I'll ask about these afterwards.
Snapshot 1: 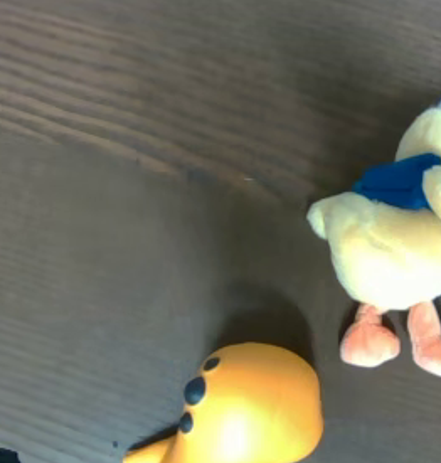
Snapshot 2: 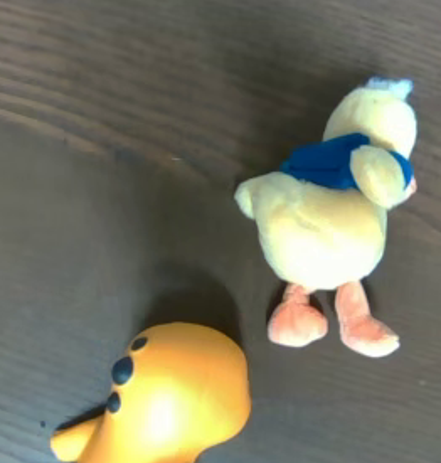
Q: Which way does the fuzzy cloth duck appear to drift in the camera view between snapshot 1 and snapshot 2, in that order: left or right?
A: left
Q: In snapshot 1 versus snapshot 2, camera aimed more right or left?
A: left
